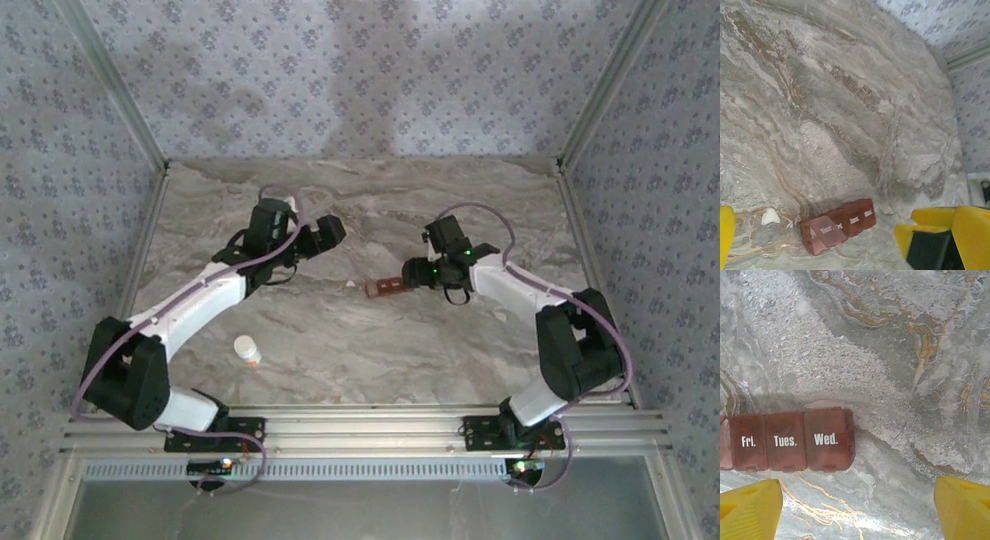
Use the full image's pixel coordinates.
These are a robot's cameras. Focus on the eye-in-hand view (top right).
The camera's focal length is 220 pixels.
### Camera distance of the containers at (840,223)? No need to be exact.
28 centimeters

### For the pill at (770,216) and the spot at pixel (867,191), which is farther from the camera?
the spot at pixel (867,191)

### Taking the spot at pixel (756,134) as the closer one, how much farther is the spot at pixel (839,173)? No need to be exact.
8 centimeters

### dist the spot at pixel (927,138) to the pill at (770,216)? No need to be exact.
41 centimeters

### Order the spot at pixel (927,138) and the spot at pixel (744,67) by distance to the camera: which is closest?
the spot at pixel (744,67)

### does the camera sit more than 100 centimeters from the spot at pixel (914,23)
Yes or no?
no

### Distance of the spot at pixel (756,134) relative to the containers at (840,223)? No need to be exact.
15 centimeters

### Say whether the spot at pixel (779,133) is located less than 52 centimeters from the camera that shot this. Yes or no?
yes

